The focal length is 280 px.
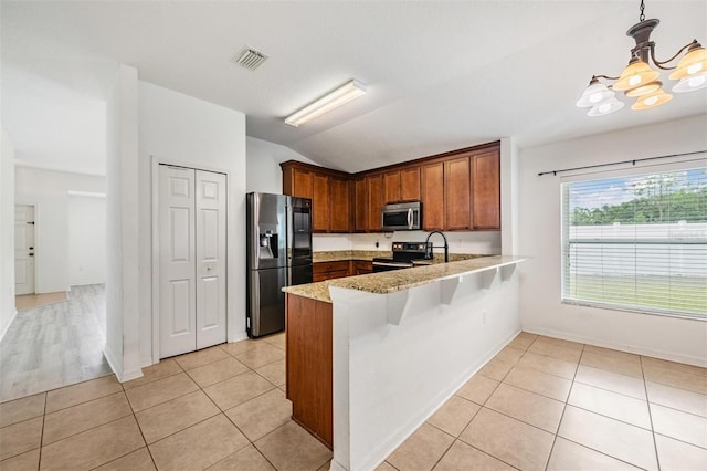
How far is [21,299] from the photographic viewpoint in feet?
18.9

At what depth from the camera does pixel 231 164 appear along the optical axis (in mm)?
3508

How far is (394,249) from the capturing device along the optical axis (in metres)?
5.04

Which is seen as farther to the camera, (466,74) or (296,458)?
(466,74)

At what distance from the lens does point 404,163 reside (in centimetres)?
487

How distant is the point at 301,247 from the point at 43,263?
6.56 meters

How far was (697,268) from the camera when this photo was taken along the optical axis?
2.91 m

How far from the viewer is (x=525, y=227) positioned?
398 cm

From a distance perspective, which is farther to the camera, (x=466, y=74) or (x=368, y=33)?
(x=466, y=74)

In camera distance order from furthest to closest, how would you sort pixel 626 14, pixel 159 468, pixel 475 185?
pixel 475 185 > pixel 626 14 > pixel 159 468

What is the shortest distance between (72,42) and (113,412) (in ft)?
9.60

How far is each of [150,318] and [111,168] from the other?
1.69 metres

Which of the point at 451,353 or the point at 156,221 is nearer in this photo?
the point at 451,353

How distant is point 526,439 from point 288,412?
162 cm

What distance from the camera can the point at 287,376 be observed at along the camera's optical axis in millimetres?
2070

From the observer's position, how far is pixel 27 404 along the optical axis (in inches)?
87.6

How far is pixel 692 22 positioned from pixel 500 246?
8.69 ft

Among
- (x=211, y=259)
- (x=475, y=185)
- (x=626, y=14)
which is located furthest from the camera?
(x=475, y=185)

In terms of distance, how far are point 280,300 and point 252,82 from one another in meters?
2.60

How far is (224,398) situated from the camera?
2285mm

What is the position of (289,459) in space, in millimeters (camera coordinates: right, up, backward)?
(-373, -1315, -1663)

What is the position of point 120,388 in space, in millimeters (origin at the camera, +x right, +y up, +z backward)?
(-2016, -1327, -2453)

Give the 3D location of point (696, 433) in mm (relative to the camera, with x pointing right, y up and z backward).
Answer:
(2281, -1319, -1882)
